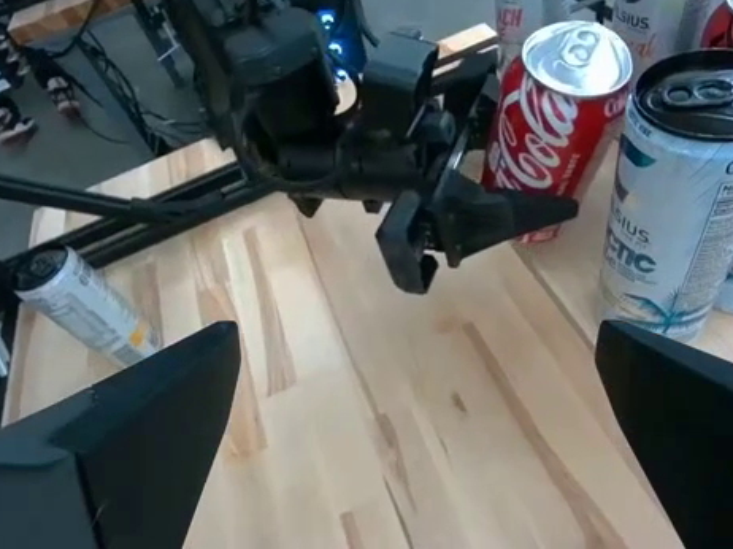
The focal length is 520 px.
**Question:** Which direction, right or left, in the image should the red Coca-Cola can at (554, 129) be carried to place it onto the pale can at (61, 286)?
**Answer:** left

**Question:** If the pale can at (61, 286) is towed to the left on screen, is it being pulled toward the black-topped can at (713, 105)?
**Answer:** no

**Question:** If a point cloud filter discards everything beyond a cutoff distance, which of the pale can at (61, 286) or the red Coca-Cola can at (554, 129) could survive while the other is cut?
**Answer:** the red Coca-Cola can

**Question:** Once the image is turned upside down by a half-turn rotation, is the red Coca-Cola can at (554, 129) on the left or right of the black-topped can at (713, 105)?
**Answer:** right

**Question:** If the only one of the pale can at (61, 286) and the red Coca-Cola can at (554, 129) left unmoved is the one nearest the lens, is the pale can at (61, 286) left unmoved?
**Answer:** no

